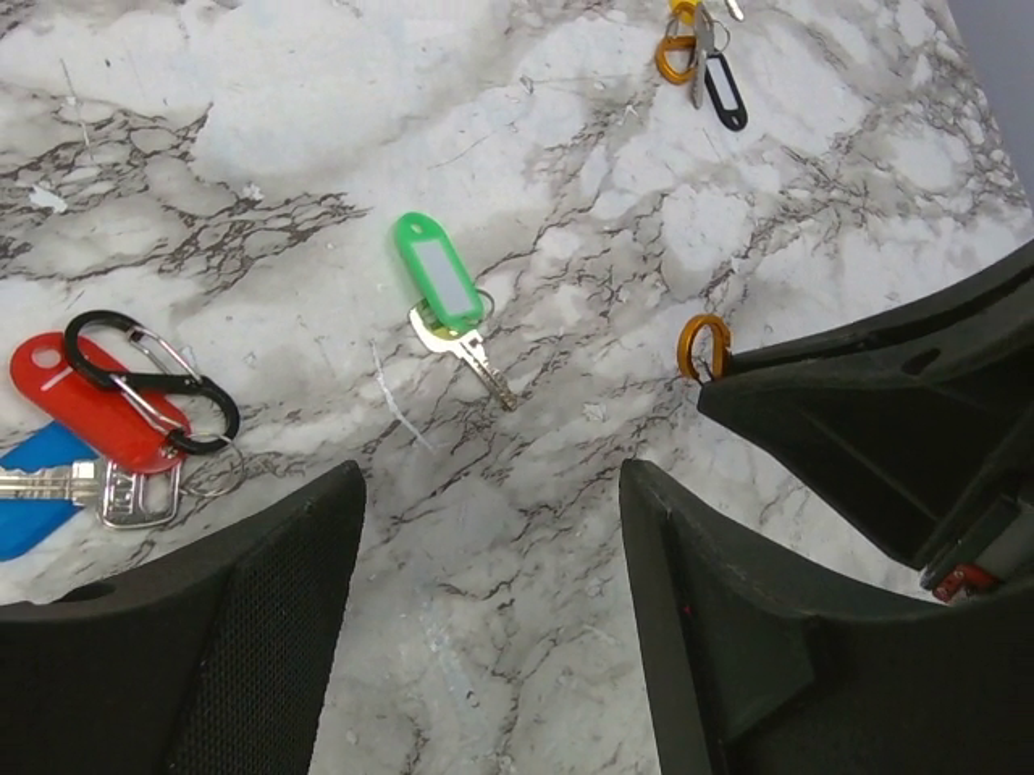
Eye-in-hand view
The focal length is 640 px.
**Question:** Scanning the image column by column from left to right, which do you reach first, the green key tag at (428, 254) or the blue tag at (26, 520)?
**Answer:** the blue tag

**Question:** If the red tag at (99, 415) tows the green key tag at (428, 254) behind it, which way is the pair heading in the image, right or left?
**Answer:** left

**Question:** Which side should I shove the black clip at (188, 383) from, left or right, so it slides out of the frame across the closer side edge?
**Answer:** right

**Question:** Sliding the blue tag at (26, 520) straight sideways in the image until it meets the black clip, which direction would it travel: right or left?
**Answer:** right

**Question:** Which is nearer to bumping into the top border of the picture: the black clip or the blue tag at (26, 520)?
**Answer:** the black clip

